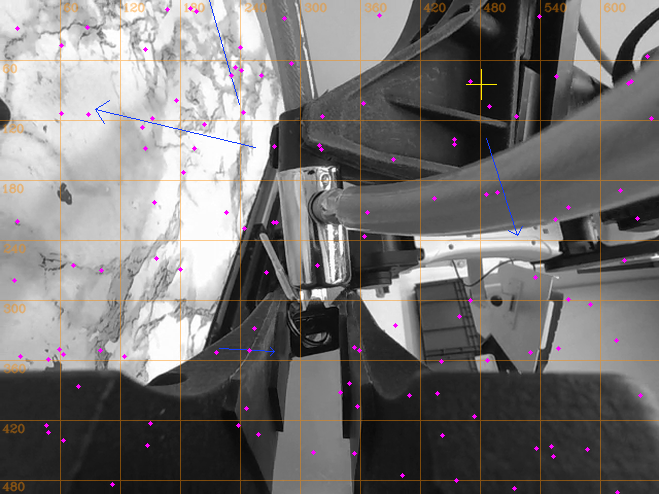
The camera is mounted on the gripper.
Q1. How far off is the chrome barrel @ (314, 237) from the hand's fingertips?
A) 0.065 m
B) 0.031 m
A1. B

